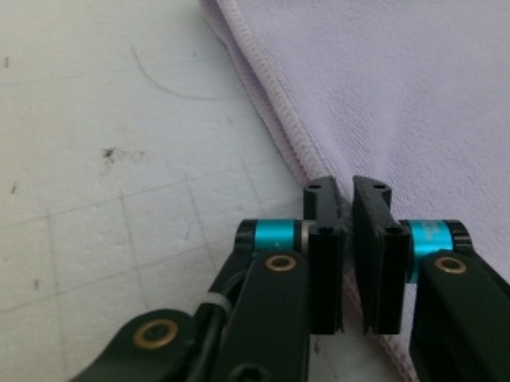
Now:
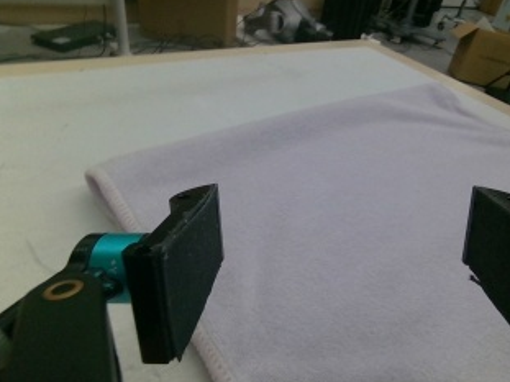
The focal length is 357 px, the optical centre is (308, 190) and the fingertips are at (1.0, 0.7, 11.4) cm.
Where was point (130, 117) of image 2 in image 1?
out of view
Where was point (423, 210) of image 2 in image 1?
out of view
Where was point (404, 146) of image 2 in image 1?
out of view
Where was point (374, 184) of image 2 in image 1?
out of view
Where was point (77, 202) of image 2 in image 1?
[184, 15]
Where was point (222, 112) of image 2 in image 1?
out of view
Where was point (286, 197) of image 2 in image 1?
[430, 57]
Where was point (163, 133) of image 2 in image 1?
out of view
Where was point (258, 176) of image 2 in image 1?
[398, 24]
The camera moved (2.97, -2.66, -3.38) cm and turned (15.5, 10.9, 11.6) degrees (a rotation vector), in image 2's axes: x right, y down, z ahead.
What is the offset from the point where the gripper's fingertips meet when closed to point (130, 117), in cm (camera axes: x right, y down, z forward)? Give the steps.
Same point in image 1: out of view, so can't triangulate
Depth ≈ 27.1 cm
Right of the camera = (x - centre x) * depth / focal length = (130 - 308) * 27.1 / 357 = -13.5 cm
Down from the camera = (y - centre y) * depth / focal length = (117 - 190) * 27.1 / 357 = -5.5 cm
Offset = (right, down, depth) - fingertips = (-13.5, -5.5, 27.1) - (1.0, 0.7, 11.4) = (-14.5, -6.2, 15.7) cm
Would closing now pinch that exact spot? no
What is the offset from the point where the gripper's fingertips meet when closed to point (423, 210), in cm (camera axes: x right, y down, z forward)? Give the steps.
Same point in image 1: out of view, so can't triangulate
Depth ≈ 25.0 cm
Right of the camera = (x - centre x) * depth / focal length = (423 - 308) * 25.0 / 357 = 8.1 cm
Down from the camera = (y - centre y) * depth / focal length = (210 - 190) * 25.0 / 357 = 1.4 cm
Offset = (right, down, depth) - fingertips = (8.1, 1.4, 25.0) - (1.0, 0.7, 11.4) = (7.1, 0.7, 13.6) cm
Would closing now pinch that exact spot? no
